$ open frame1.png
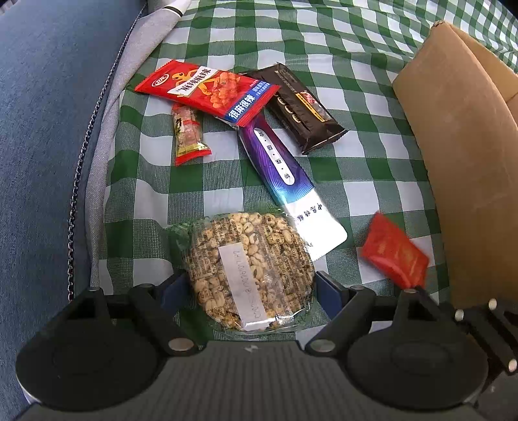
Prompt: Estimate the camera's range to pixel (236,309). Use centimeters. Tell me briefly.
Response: Close to 12 cm.

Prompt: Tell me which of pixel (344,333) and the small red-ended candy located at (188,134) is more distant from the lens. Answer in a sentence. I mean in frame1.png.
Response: The small red-ended candy located at (188,134), it's more distant.

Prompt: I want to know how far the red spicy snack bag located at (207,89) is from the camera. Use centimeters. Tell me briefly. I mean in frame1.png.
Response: Depth: 20 cm.

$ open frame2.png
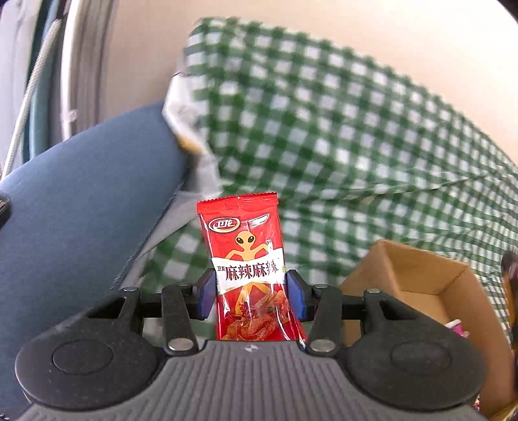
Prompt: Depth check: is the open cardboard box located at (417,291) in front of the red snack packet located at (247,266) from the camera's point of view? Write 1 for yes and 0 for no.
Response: 0

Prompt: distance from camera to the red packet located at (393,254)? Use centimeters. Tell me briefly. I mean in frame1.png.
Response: Roughly 18 cm.

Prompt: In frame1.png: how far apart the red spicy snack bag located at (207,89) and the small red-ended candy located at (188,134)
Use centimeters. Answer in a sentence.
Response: I get 5 cm.

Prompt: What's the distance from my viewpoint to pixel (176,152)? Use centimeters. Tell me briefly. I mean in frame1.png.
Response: Somewhere near 19 cm.

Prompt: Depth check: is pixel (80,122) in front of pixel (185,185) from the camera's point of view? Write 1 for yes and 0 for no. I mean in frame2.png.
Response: 0

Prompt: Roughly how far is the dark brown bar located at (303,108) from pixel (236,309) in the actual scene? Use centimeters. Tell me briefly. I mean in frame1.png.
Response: Just about 18 cm.

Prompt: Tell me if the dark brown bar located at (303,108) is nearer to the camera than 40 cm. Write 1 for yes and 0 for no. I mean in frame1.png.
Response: 1

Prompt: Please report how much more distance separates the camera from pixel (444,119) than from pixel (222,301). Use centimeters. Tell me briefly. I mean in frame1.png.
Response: Estimated 5 cm.

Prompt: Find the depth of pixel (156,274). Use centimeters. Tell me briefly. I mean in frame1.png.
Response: 15 cm or so.

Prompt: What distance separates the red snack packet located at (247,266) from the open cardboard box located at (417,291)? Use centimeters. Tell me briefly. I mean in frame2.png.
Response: Roughly 44 cm in a straight line.

